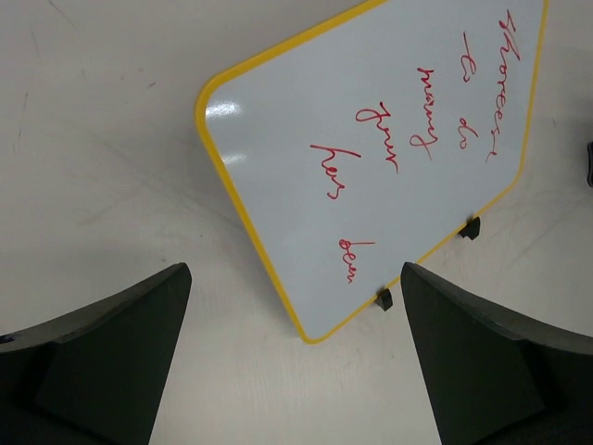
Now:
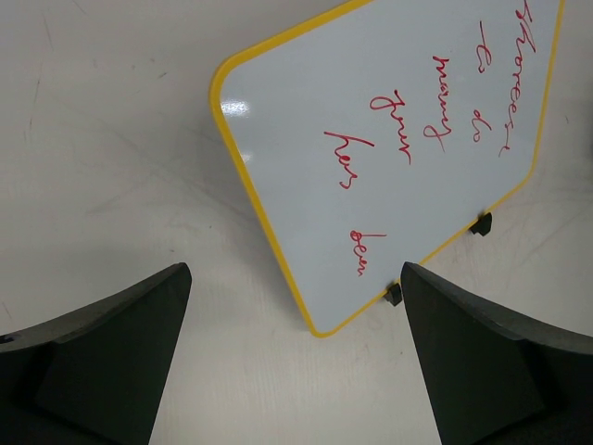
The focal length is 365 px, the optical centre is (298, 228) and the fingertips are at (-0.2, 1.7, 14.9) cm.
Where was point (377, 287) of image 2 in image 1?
[367, 293]
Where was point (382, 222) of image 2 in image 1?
[370, 230]
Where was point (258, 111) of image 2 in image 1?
[243, 126]
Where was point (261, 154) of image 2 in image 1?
[247, 166]
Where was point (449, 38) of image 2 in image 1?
[434, 50]
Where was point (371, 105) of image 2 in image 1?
[356, 117]
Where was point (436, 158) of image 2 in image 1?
[423, 166]
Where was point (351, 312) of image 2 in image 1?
[342, 318]
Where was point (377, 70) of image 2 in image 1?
[362, 84]
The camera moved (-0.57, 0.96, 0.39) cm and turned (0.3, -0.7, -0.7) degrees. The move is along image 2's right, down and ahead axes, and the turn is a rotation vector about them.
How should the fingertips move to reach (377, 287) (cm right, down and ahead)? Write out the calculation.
Same point in image 1: (367, 293)
Lens distortion: small
Corrected for the turn = (367, 293) rotated by (-0.3, 0.7, 0.7) degrees = (371, 296)
Parallax in y = 296 - 287 = 9 px, too small to triangulate
Depth: about 37.6 cm
Right of the camera = (x - centre x) * depth / focal length = (377 - 298) * 37.6 / 365 = 8.1 cm
Down from the camera = (y - centre y) * depth / focal length = (287 - 228) * 37.6 / 365 = 6.1 cm
Offset = (right, down, depth) - fingertips = (8.1, 6.1, 37.6) - (-0.2, 1.7, 14.9) = (8.3, 4.4, 22.7) cm
Between the fingers? no
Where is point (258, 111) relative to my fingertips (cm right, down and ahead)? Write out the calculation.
Same point in image 1: (243, 126)
Lens distortion: small
Corrected for the turn = (243, 126) rotated by (-0.3, 0.7, 0.7) degrees = (249, 128)
Parallax in y = 128 - 111 = 17 px
Pixels from centre = 128 - 228 = -100 px
Depth = (focal length * move down - pixels from centre * move ahead) / parallax = (365 * 0.96 - (-100) * 0.39) / 17 = (350.4 - (-39)) / 17 = 389.4 / 17 = 22.9 cm
Right of the camera = (x - centre x) * depth / focal length = (258 - 298) * 22.9 / 365 = -2.5 cm
Down from the camera = (y - centre y) * depth / focal length = (111 - 228) * 22.9 / 365 = -7.3 cm
Offset = (right, down, depth) - fingertips = (-2.5, -7.3, 22.9) - (-0.2, 1.7, 14.9) = (-2.3, -9.0, 8.0) cm
Between the fingers? no
